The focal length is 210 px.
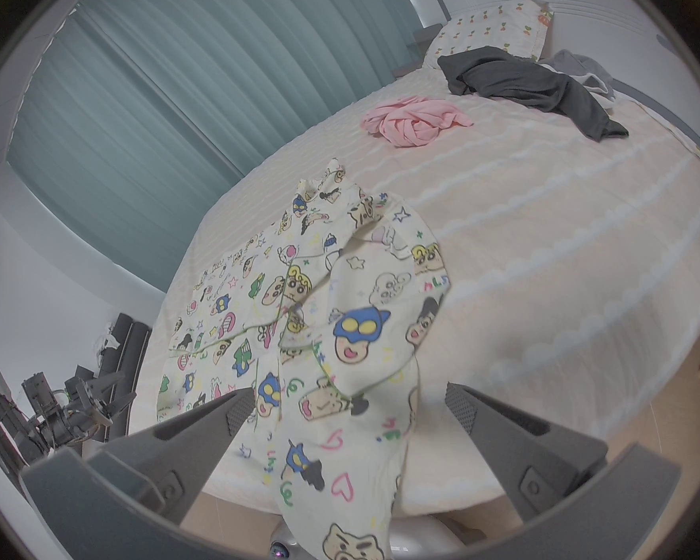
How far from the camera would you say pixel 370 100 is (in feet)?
2.593

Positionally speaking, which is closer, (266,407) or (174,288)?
(266,407)

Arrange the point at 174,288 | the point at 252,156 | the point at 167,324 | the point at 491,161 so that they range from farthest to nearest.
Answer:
the point at 252,156, the point at 174,288, the point at 167,324, the point at 491,161

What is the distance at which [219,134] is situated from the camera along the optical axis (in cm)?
105.6

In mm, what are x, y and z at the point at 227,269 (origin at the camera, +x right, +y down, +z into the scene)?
(-287, -27, 440)

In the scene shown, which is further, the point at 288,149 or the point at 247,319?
the point at 288,149

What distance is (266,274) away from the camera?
1.078 ft

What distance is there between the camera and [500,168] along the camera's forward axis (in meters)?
0.218

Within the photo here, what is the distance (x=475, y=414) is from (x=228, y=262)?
534mm

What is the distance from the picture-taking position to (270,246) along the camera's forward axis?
15.20 inches

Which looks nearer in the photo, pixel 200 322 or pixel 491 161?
pixel 491 161

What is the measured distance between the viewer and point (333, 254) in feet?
0.820

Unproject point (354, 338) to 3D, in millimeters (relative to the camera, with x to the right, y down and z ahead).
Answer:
(4, 46, 158)

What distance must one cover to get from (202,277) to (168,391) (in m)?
0.325

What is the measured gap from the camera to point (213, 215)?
1.018 metres

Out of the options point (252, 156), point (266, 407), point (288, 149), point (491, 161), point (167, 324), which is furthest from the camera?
point (252, 156)

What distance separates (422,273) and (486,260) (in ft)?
0.206

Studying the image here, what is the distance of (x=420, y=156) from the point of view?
0.313 metres

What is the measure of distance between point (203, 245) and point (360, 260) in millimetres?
833

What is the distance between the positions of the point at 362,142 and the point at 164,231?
192.5 cm

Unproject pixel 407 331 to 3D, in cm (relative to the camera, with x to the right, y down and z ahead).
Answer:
(4.4, 3.9, 15.2)

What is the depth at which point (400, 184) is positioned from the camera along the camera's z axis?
294mm

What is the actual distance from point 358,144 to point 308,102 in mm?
1033
